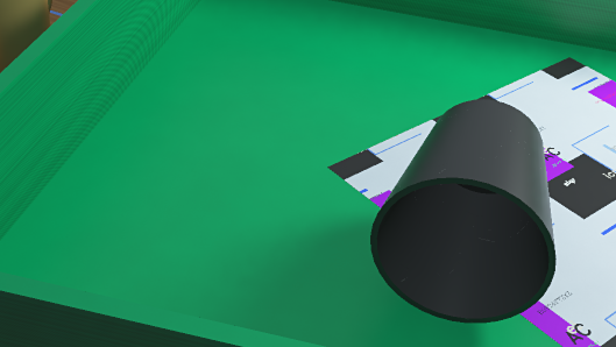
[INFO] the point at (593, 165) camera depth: 55.3 cm.
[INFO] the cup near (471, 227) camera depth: 48.7 cm.
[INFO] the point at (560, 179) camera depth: 54.1 cm.
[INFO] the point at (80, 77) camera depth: 53.1 cm.
